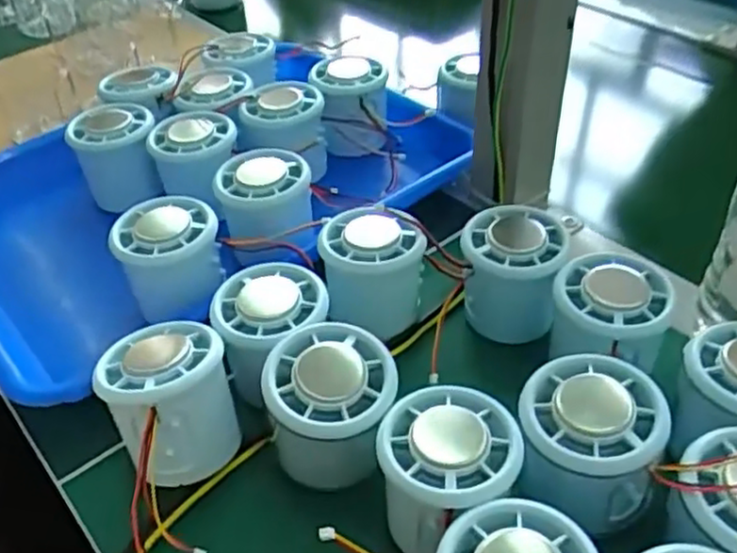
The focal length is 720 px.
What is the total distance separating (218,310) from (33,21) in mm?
541

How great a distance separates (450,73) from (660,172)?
2.098ft

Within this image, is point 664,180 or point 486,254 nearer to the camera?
point 486,254

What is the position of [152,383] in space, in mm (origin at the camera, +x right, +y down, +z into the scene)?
(-91, 45, 304)

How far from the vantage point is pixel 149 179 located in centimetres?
46.4

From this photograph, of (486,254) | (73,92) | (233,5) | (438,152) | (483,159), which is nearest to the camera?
(486,254)

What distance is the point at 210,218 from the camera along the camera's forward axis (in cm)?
39.3

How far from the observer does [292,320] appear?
0.34m

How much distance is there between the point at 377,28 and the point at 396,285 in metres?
0.73

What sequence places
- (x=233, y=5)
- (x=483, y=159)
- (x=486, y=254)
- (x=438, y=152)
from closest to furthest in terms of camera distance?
1. (x=486, y=254)
2. (x=483, y=159)
3. (x=438, y=152)
4. (x=233, y=5)

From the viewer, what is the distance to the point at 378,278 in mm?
360

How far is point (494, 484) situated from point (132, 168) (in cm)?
31.6

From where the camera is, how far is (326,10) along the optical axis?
1066 millimetres

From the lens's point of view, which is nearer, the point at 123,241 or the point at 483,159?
the point at 123,241

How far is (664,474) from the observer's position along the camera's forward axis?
27.1 cm

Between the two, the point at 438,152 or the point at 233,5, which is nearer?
the point at 438,152

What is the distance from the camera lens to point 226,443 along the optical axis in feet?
1.07

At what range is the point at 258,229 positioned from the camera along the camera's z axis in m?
0.42

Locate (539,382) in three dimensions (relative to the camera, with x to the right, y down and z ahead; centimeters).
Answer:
(7.2, 4.5, 30.2)

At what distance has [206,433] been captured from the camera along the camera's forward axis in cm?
31.8

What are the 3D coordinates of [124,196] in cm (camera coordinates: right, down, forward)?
(-16.4, -5.4, 48.5)

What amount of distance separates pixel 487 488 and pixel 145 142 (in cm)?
31.0

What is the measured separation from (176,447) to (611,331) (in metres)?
0.20
